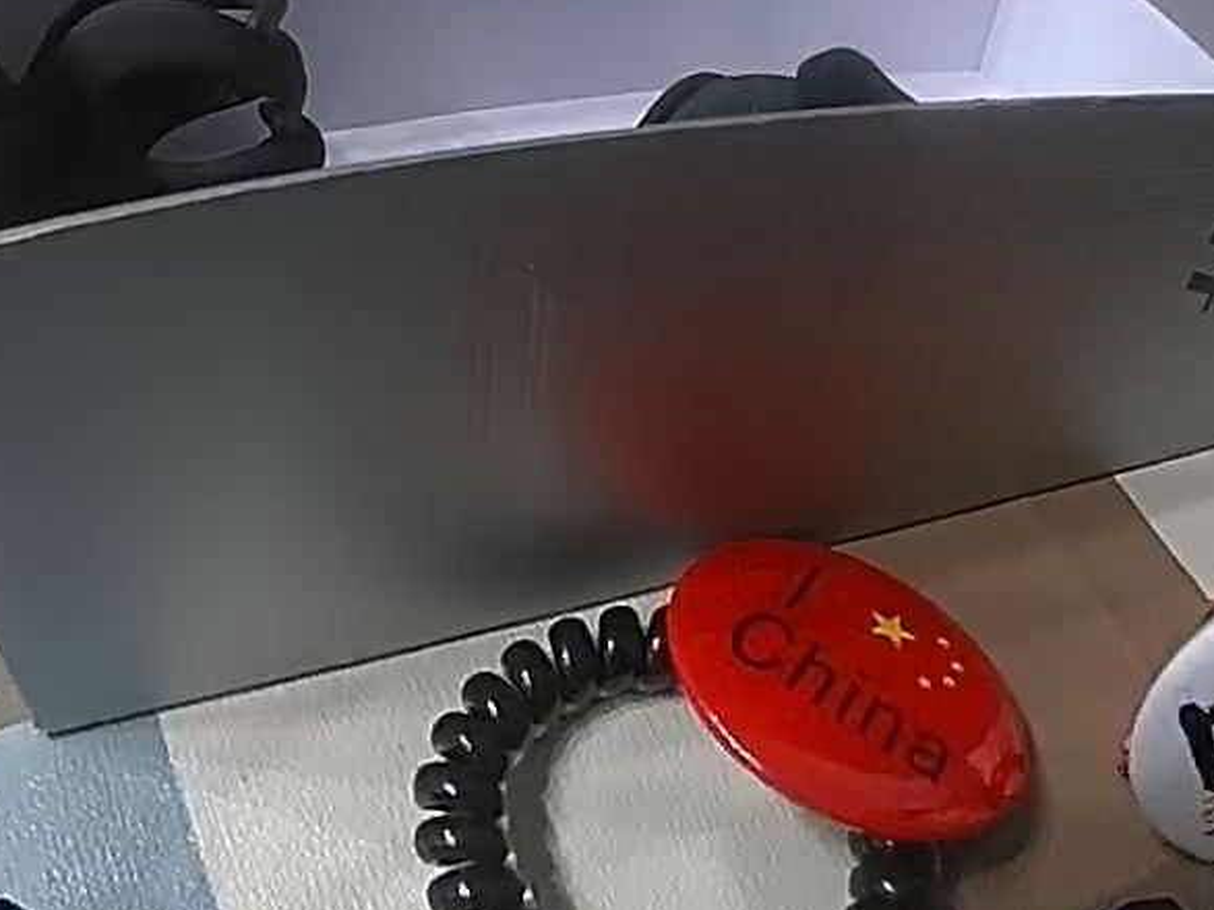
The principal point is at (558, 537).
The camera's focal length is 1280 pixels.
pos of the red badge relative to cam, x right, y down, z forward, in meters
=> [0.027, 0.010, 0.128]
